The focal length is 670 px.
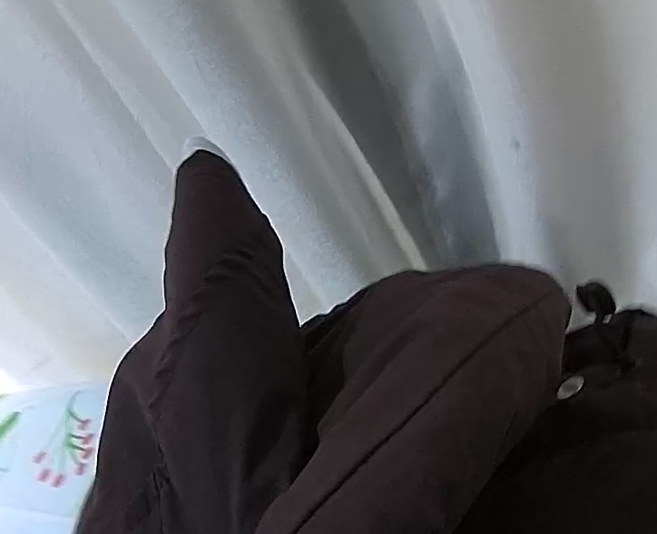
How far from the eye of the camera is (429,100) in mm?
356

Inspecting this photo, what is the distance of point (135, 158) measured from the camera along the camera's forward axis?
370 mm

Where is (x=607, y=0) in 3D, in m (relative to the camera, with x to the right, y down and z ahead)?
(0.136, -0.137, 0.295)

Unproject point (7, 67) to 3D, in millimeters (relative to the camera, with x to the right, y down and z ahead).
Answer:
(-179, -123, 344)

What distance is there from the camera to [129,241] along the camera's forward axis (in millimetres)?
410

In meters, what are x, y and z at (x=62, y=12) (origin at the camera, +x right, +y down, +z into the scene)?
(-0.133, -0.138, 0.313)

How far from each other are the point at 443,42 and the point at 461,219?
11.4cm

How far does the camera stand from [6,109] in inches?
14.31

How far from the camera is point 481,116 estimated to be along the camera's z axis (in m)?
0.358

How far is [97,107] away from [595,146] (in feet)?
0.898

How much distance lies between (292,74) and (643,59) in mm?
179

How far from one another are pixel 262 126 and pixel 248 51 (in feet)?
0.132

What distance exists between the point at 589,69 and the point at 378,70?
4.33 inches

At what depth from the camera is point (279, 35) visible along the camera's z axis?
316 millimetres

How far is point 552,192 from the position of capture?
373mm

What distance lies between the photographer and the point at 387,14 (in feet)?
1.059

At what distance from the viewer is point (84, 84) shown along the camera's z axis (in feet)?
1.129

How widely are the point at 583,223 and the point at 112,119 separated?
0.275 metres
